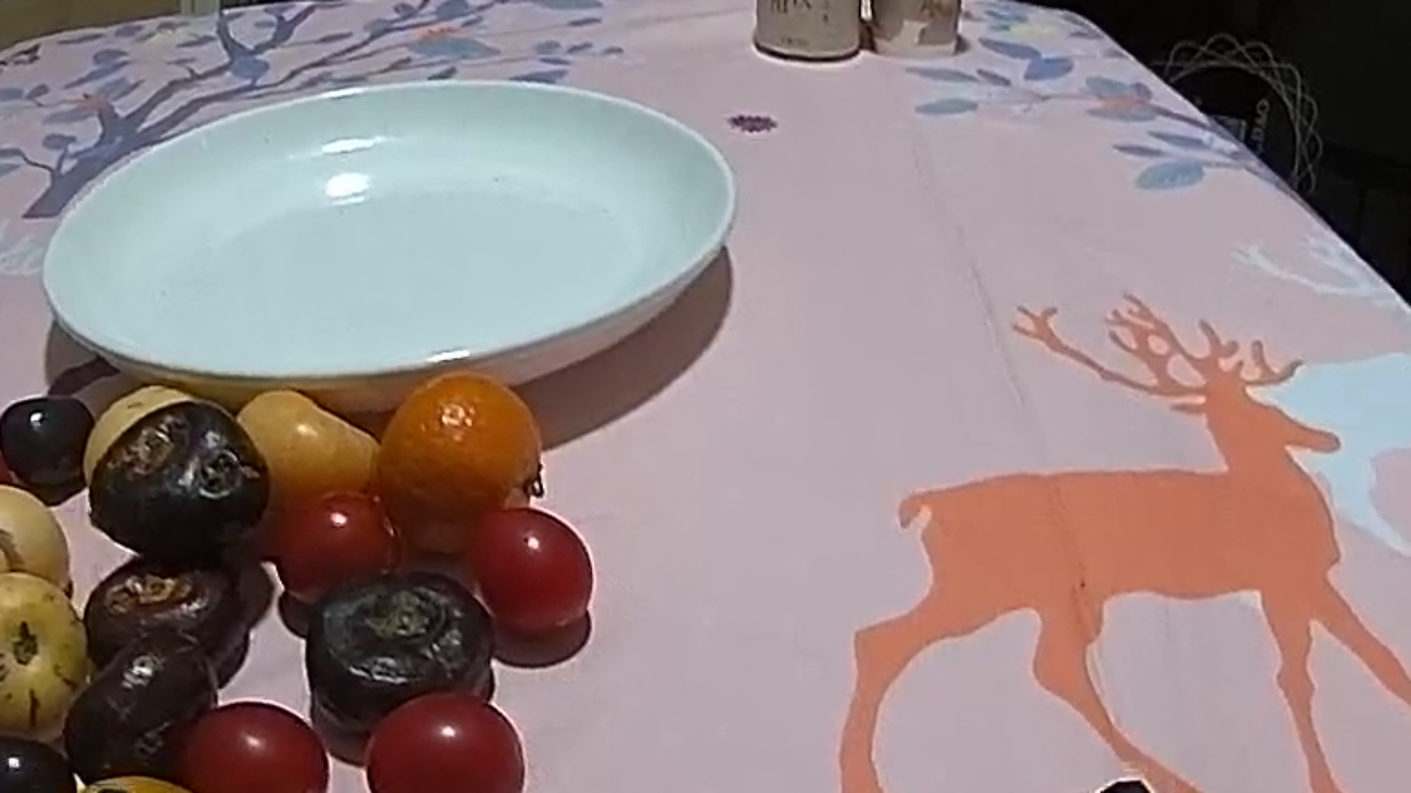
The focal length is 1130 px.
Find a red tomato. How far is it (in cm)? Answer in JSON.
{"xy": [439, 757], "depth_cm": 21.3}
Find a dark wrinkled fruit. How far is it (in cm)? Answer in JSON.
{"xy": [390, 642], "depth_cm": 24.1}
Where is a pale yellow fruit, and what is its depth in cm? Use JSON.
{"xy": [2, 651], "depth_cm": 22.0}
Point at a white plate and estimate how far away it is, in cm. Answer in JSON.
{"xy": [348, 245], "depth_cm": 43.3}
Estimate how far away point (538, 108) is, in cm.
49.2
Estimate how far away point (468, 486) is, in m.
0.274
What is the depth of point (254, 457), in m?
0.266
